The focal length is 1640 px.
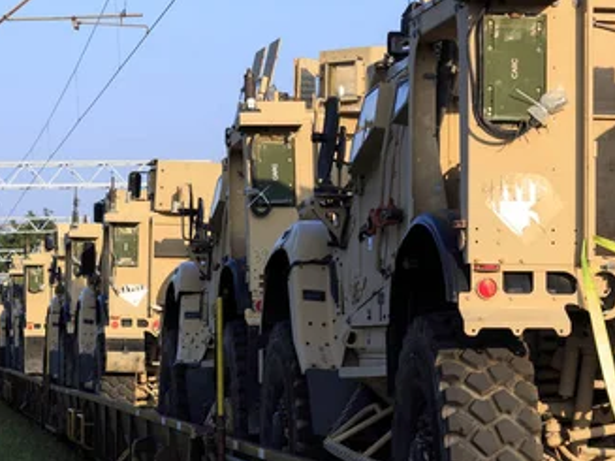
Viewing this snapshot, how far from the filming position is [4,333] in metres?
37.8

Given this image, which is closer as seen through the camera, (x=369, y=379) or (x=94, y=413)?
(x=369, y=379)

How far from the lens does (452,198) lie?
7900 mm

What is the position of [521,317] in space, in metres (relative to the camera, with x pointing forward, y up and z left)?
(6.36, -0.34, -0.84)

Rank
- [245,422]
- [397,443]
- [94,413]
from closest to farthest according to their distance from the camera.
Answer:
[397,443], [245,422], [94,413]

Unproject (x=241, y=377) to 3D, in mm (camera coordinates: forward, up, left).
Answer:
(12473, -1116, 500)

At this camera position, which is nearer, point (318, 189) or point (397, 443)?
point (397, 443)

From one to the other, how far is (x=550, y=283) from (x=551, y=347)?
0.65 metres

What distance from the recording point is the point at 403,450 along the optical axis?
301 inches

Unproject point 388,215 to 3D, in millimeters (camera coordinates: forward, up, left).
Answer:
(8380, 77, -414)

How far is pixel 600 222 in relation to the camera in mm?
7153

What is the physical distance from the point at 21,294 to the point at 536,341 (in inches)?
1150

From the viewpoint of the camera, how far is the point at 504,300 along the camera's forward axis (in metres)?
6.41

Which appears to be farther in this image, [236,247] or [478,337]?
[236,247]

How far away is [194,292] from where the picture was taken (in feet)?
49.8

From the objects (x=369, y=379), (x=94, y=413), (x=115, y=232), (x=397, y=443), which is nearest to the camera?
(x=397, y=443)

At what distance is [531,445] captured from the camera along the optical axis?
6.54m

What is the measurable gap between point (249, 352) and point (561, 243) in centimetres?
622

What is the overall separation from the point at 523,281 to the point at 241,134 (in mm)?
6834

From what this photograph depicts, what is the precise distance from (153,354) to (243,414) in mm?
8664

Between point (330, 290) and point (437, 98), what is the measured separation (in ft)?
8.62

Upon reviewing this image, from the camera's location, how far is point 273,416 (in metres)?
11.1

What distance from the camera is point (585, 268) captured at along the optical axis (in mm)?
6329
